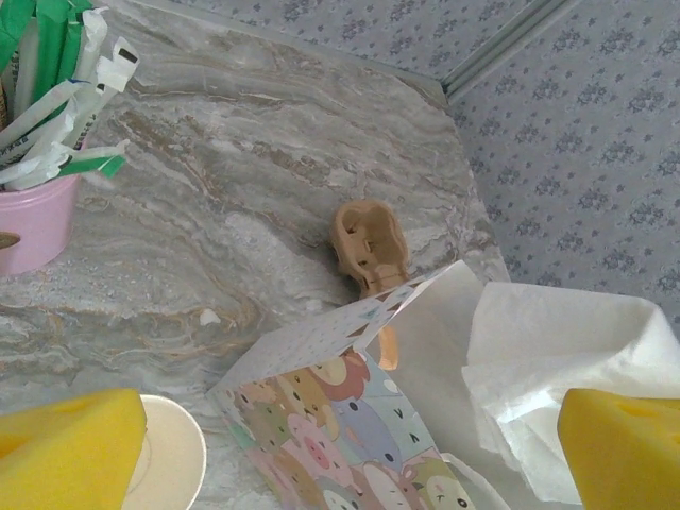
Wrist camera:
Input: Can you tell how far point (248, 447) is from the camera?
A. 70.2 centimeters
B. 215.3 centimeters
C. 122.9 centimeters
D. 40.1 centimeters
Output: D.
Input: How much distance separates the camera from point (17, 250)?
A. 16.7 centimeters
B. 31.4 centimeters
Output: B.
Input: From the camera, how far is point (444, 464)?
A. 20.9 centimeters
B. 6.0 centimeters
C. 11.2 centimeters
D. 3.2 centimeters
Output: A.
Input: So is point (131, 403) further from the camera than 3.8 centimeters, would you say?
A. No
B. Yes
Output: B.
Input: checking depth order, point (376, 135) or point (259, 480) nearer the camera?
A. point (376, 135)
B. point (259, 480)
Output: B.
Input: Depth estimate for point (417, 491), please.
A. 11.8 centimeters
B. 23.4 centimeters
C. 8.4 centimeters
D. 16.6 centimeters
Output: B.
